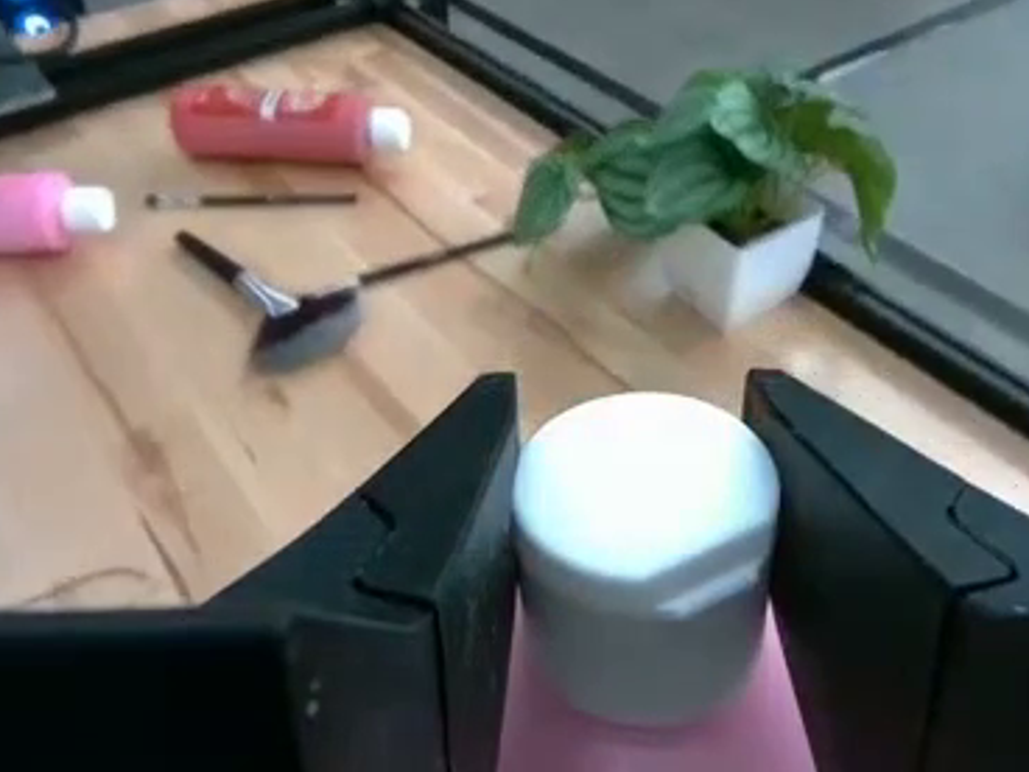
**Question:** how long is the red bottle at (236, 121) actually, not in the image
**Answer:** Best guess, 0.165 m.

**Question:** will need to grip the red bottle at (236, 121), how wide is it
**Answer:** Approximately 0.048 m.

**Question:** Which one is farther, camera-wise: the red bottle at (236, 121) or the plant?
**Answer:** The red bottle, I'd say.

